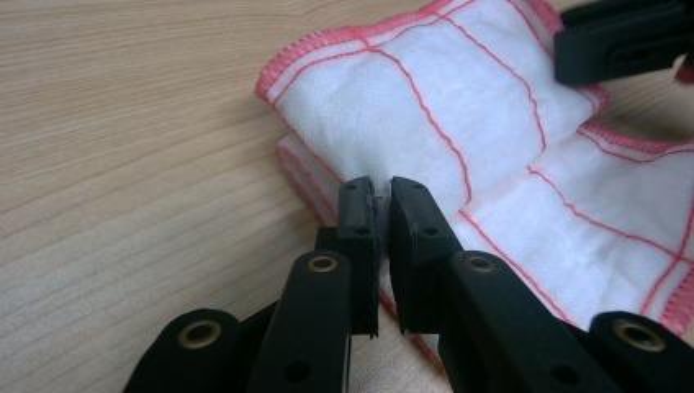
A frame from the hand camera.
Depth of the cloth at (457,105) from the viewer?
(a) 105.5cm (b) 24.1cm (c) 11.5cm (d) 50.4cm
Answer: (c) 11.5cm
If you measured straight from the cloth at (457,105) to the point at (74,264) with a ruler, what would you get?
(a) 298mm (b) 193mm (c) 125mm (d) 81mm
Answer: (c) 125mm
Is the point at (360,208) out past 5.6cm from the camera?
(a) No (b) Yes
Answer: (b) Yes
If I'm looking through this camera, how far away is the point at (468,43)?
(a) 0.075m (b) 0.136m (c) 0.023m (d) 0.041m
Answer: (b) 0.136m
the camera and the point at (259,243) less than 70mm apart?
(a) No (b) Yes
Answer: (a) No
